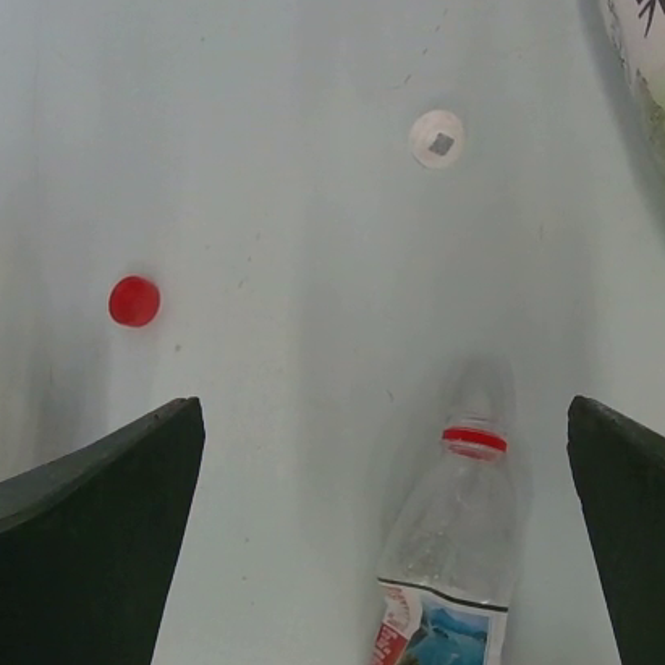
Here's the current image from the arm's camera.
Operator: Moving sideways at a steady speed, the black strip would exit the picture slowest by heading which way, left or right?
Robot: left
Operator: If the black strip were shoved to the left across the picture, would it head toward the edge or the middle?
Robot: the middle
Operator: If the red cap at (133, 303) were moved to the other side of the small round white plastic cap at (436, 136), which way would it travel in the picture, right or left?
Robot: right
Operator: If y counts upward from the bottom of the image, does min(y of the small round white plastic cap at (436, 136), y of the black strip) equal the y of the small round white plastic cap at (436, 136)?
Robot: no
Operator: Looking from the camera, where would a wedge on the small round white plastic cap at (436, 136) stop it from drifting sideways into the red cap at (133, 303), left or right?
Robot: left
